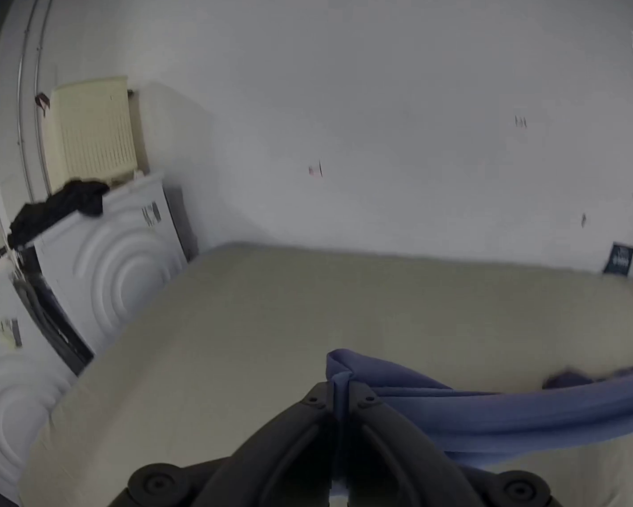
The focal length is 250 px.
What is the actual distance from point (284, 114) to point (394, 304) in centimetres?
66.0

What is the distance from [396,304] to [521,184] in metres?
0.566

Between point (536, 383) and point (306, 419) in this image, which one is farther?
point (536, 383)

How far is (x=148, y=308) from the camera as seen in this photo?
62.8 centimetres

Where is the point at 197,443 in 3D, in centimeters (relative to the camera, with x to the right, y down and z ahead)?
(-19.8, 29.0, 29.5)

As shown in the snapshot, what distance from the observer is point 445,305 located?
0.523 meters

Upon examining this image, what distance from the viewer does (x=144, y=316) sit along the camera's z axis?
0.596 m

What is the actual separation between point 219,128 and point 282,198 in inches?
14.24

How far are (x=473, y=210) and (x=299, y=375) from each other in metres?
0.697

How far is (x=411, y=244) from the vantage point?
0.812m

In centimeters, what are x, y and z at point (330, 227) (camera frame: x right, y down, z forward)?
(4.7, -9.1, 88.0)

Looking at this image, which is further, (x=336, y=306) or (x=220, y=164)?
(x=220, y=164)

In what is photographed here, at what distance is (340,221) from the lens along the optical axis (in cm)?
85.7

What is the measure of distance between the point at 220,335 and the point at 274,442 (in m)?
0.507

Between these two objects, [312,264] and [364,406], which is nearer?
[364,406]

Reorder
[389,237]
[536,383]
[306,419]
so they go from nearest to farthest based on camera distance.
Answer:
[306,419], [536,383], [389,237]

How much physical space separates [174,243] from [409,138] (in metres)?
0.940

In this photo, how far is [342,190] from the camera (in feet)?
2.640

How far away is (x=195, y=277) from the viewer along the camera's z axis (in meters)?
0.745

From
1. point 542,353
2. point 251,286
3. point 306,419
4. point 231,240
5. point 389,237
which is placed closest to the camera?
point 306,419

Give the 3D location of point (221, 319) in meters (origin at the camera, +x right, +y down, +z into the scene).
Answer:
(-0.226, 0.151, 0.558)

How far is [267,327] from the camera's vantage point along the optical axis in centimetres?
52.2

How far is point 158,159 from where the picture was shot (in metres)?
0.964
